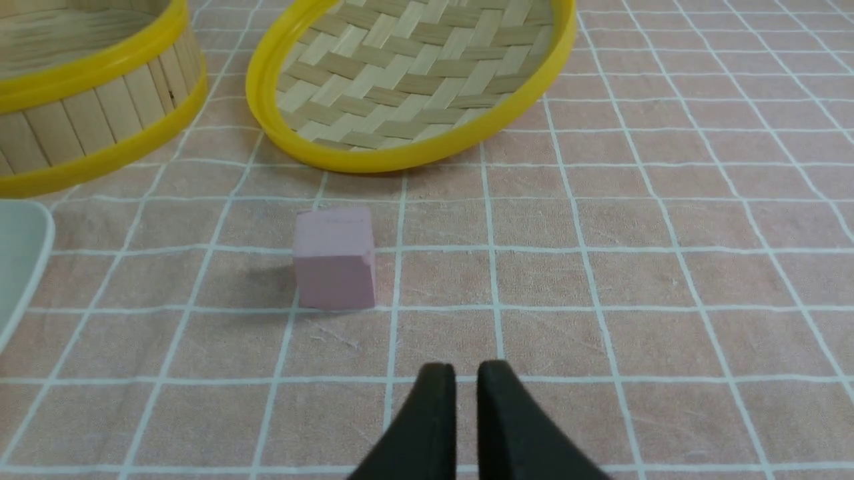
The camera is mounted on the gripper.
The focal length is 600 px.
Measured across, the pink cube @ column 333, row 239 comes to 4 centimeters.
